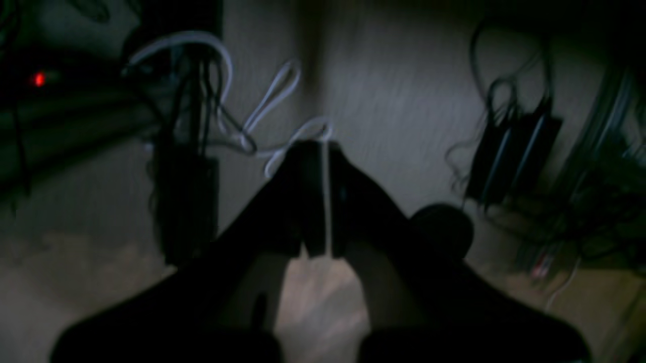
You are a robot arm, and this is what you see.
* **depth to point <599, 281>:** 98.4 cm
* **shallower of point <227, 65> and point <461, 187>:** point <227, 65>
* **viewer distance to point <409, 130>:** 65.1 cm
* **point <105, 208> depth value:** 61.1 cm
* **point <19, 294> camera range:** 64.6 cm
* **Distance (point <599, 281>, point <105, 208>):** 156.0 cm
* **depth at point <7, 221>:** 58.4 cm
